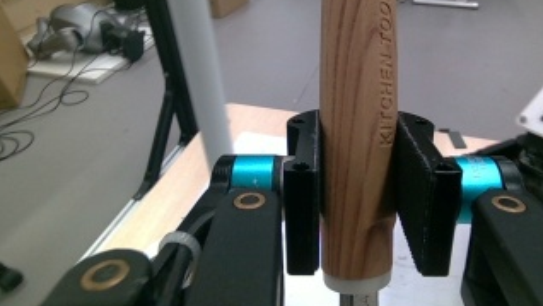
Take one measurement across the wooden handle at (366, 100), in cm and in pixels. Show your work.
Physical span: about 1.8 cm
Endpoints: (321, 100), (395, 100)
Span in pixels = 395 - 321 = 74 px
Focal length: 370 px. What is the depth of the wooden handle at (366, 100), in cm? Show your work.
Depth = focal length * physical span / span in pixels = 370 * 1.8 / 74 = 9.0 cm
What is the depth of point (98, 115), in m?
1.77
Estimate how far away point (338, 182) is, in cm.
9.2
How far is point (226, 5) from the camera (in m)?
2.75
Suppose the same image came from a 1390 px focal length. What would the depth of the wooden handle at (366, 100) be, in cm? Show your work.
Depth = focal length * physical span / span in pixels = 1390 * 1.8 / 74 = 33.8 cm
